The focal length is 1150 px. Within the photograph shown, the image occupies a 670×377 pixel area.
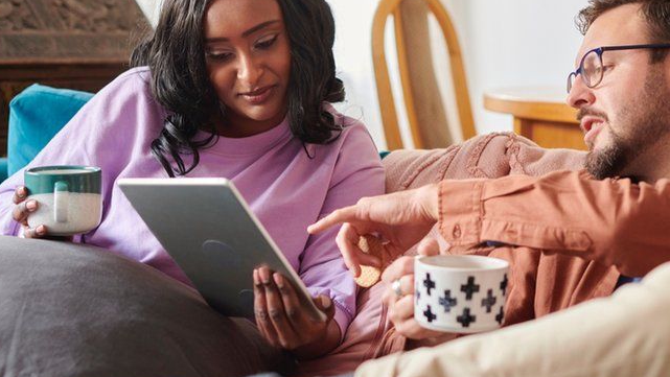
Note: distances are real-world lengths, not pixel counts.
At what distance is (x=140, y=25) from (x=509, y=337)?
2021 millimetres

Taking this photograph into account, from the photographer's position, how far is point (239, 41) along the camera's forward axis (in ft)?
6.02

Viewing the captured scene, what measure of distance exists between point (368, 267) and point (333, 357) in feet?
0.52

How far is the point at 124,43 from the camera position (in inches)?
125

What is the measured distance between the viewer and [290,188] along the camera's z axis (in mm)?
1876

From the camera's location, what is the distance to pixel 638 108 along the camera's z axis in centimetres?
165

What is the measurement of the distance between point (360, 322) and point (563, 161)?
444mm

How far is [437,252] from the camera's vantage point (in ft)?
4.80

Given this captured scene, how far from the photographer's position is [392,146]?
3472 mm

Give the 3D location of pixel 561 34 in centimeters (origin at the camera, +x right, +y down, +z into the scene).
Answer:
(92, -62, 465)

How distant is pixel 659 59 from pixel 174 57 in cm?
76

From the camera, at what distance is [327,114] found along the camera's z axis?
1.93m

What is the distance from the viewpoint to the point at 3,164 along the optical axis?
223 centimetres

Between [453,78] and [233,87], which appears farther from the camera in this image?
[453,78]

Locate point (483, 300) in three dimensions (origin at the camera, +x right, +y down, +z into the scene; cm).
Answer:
(16, 12, 122)

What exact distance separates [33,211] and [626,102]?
34.1 inches

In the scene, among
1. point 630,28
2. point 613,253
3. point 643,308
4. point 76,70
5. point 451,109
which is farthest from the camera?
point 451,109

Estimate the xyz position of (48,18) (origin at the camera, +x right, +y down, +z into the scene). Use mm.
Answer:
(-755, -449, 3055)

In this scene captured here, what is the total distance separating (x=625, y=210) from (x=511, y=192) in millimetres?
151

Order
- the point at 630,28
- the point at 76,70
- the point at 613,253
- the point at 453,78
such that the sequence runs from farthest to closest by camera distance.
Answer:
1. the point at 453,78
2. the point at 76,70
3. the point at 630,28
4. the point at 613,253

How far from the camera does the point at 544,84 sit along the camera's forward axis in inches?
189

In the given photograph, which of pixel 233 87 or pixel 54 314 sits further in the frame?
pixel 233 87

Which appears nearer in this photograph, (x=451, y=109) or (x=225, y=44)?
(x=225, y=44)
